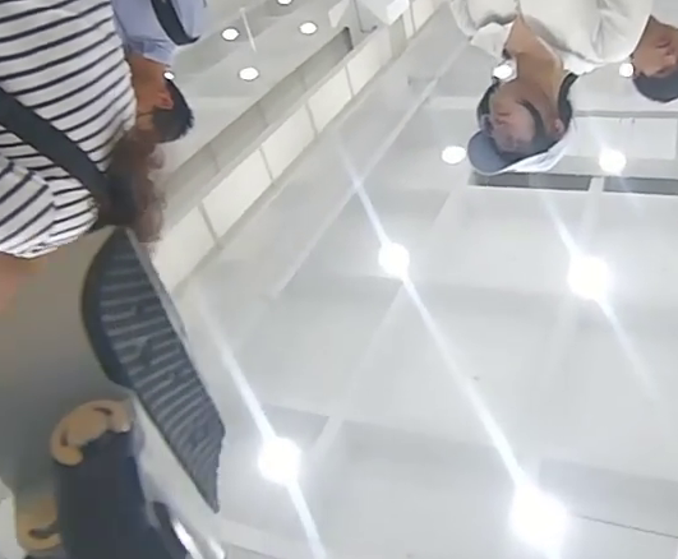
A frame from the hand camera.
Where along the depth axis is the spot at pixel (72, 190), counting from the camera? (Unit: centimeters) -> Roughly 85 cm.
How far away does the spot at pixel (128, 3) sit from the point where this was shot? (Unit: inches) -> About 69 in from the camera.
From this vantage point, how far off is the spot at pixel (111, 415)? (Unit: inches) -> About 3 in from the camera.
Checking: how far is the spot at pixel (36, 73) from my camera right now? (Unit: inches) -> Somewhere near 31 in.
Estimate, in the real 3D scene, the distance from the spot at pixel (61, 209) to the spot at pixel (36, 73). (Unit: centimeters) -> The distance is about 17 cm.
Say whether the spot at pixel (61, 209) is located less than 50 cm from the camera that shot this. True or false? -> False.
